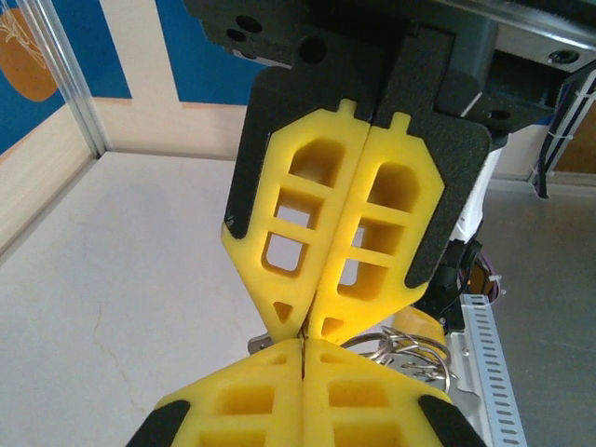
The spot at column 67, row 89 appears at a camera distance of 79.6 cm.
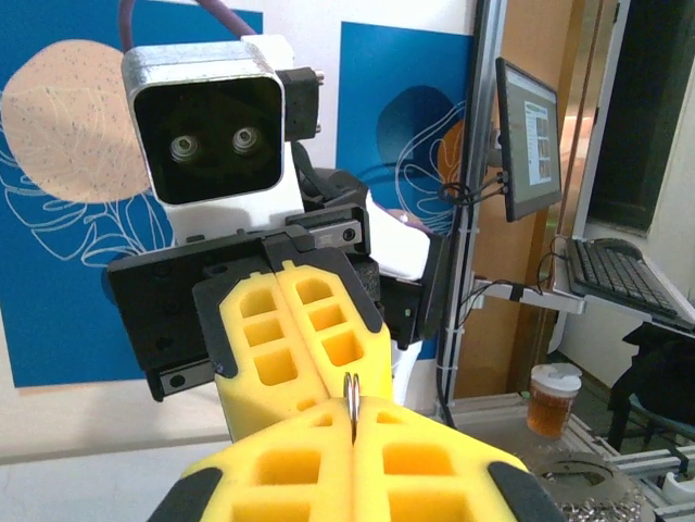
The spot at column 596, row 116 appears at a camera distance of 101.9 cm.
